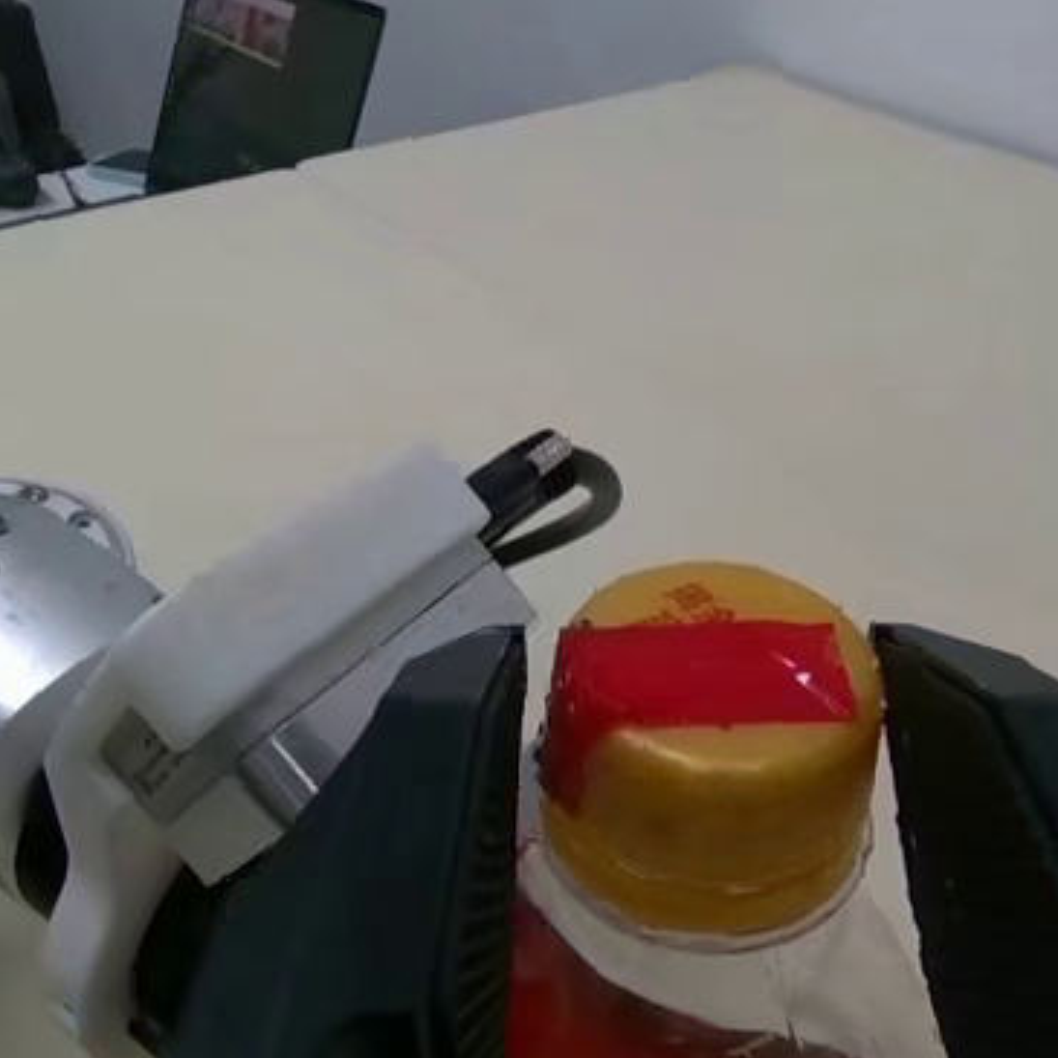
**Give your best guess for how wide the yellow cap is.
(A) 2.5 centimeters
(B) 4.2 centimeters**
A

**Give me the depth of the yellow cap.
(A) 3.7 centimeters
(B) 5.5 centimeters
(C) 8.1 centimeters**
C

